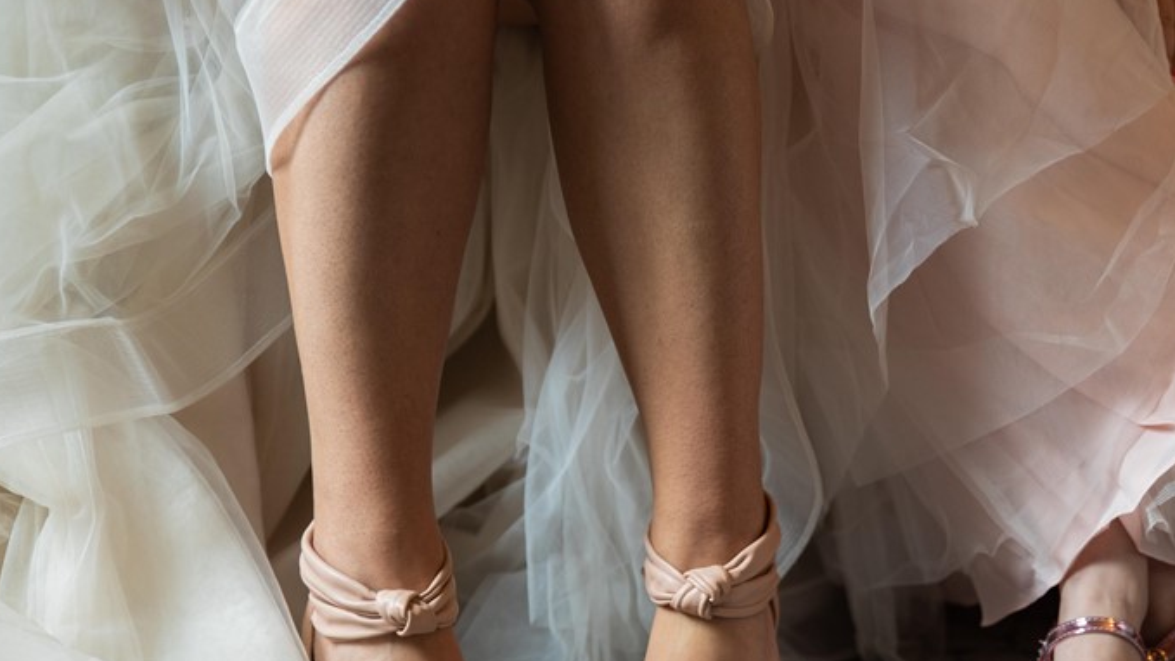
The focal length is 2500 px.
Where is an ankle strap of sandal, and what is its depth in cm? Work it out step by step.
Pixel: (372, 606)
Opposite edges: (307, 592), (455, 613)
Span in the image = √((455 - 307)² + (613 - 592)²) = 149 px
Actual span ≈ 6.8 cm
Depth = focal length · actual span / span in the image = 2500 · 6.8 / 149 = 114.1 cm
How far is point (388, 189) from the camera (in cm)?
109.0
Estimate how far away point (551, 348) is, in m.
1.292
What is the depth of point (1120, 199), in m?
1.245
